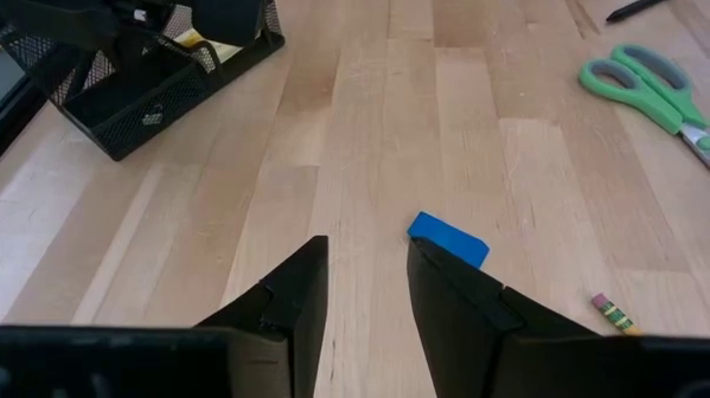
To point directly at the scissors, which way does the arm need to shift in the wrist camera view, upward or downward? Up.
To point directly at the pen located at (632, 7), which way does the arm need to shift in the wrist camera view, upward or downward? Up.
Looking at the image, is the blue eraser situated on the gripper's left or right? Right.
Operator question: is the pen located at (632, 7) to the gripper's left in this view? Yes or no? No.
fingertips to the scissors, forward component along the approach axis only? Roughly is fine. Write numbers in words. Two hundred nineteen millimetres.
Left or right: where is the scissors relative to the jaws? Right.
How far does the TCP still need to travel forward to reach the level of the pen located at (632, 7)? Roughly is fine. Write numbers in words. Three hundred twenty-three millimetres.
